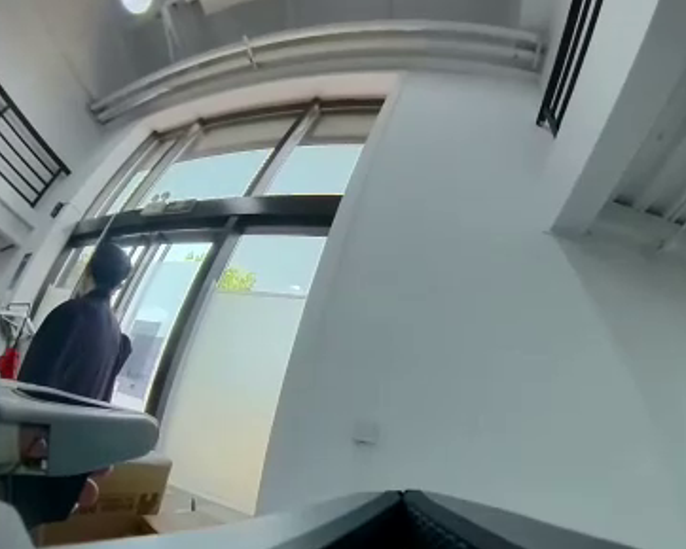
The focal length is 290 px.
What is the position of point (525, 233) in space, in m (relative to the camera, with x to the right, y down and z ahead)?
(0.908, -0.251, 1.299)

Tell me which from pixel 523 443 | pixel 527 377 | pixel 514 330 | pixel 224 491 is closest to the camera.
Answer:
pixel 523 443

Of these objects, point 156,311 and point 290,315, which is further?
point 156,311

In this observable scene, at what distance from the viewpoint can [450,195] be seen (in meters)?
1.540

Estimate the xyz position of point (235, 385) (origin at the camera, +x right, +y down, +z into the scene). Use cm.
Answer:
(-62.0, 58.8, 151.7)

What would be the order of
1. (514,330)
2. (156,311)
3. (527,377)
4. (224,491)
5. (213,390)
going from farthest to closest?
(156,311) > (213,390) > (224,491) > (514,330) > (527,377)

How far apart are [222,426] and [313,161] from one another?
2.174 m

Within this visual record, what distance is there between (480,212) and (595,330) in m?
0.828

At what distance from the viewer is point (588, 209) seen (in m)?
1.110

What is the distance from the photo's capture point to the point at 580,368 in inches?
33.66

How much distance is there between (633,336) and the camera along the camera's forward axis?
863mm

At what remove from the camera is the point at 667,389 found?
0.680 metres

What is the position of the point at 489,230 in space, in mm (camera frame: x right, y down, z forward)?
(724, -254, 1351)

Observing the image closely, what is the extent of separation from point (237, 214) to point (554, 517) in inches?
99.36

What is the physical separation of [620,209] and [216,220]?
268.5 cm

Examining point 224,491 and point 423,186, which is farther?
point 423,186

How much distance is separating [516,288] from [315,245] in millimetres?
1296

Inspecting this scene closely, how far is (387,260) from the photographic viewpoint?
1355mm

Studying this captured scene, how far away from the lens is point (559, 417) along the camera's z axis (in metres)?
0.770

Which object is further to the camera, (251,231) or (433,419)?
(251,231)

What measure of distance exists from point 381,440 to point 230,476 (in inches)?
35.75

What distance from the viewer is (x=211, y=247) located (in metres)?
2.138

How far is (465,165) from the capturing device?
66.30 inches
